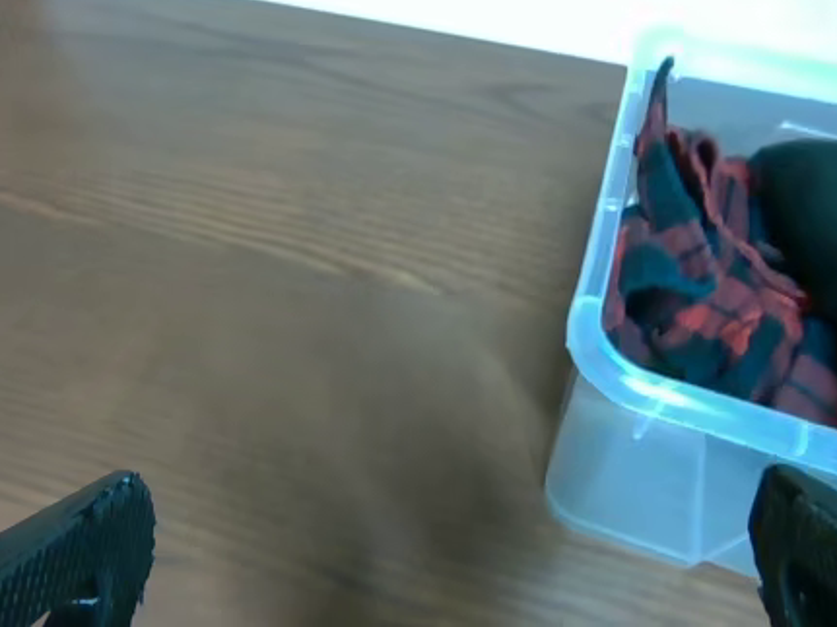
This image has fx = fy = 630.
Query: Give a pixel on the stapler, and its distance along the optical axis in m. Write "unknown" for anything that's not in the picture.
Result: unknown
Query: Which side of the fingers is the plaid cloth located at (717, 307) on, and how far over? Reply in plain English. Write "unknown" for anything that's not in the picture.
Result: About 0.113 m to the right.
